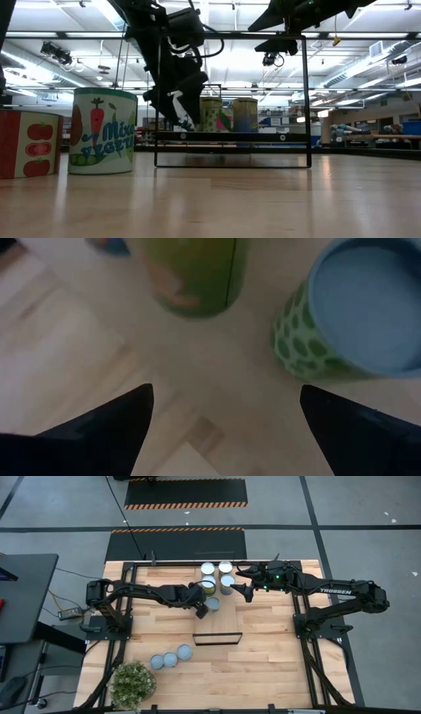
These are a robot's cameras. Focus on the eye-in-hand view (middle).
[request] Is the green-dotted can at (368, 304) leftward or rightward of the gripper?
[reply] right
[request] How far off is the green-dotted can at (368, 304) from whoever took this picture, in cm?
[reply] 9.2
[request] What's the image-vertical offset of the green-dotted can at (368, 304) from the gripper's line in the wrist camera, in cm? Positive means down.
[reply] -4.6
